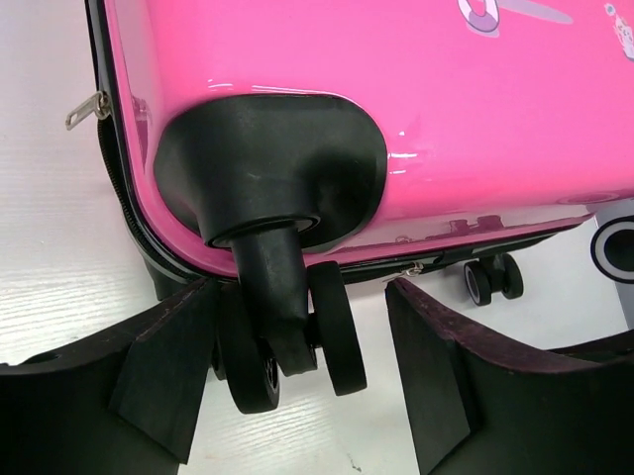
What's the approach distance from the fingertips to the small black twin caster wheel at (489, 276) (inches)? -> 6.1
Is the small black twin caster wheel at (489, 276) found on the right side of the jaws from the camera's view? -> Yes.
